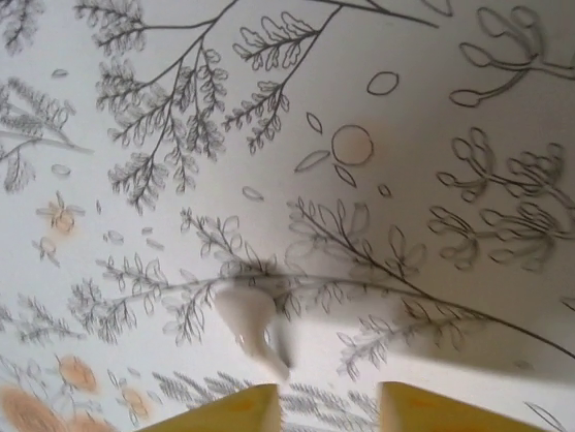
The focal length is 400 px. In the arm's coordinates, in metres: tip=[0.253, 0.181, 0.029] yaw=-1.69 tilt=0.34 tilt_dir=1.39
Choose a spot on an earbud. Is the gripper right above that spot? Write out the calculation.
Earbud: at (248, 315)
Where the gripper would land: (351, 352)
Error right in the image ≈ -0.028 m
Error up in the image ≈ 0.008 m
Image right, in the arm's axes = (cos(yaw), sin(yaw)) = (cos(-1.69), sin(-1.69)) = (-0.119, -0.993)
Image up, in the arm's axes = (-sin(yaw), cos(yaw)) = (0.993, -0.119)
Move = error right × image right + error up × image up = -0.028 × (-0.119, -0.993) + 0.008 × (0.993, -0.119) = (0.011, 0.027) m
Target = tip + move = (0.253, 0.181) + (0.011, 0.027) = (0.264, 0.208) m
Length of the move = √(0.011² + 0.027²) = 0.029 m
Lined up (within 0.02 m)? 0.029 ≥ 0.02, so no
